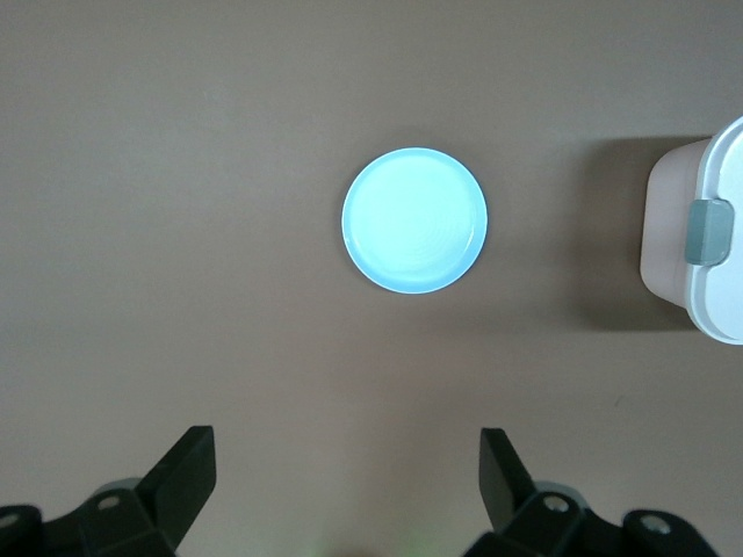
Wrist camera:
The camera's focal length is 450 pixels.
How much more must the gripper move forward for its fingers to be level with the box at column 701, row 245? 28.7 cm or so.
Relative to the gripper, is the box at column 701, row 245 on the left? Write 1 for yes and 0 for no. 0
